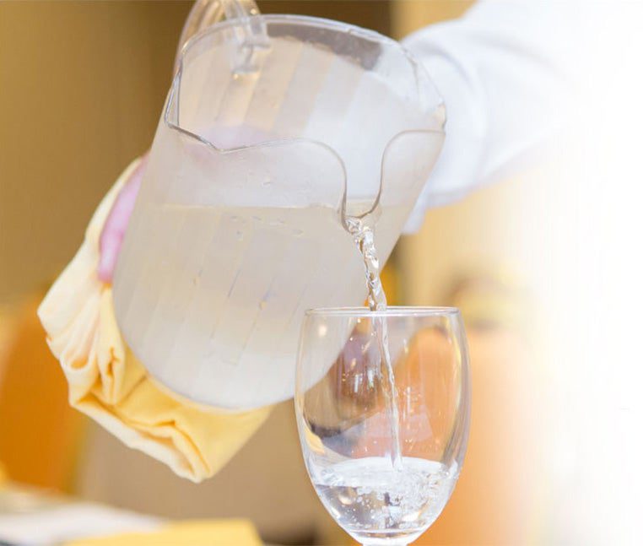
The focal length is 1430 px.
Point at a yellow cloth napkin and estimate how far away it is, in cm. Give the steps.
Pixel: (126, 377)
Edge pixels: (61, 276), (208, 476)
Span in the image = sqrt((208 - 61)**2 + (476 - 276)**2) = 248 px
True span ~ 12.4 cm
Distance from the camera = focal length * true span / span in the image = 1430 * 12.4 / 248 = 71.5 cm
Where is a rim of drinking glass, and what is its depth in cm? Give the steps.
Pixel: (383, 312)
Edge pixels: (305, 312), (459, 310)
Span in the image = sqrt((459 - 305)**2 + (312 - 310)**2) = 154 px
True span ~ 6.4 cm
Distance from the camera = focal length * true span / span in the image = 1430 * 6.4 / 154 = 59.4 cm
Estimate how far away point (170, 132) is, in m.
0.636
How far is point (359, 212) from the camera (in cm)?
62.9
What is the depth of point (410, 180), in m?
0.653
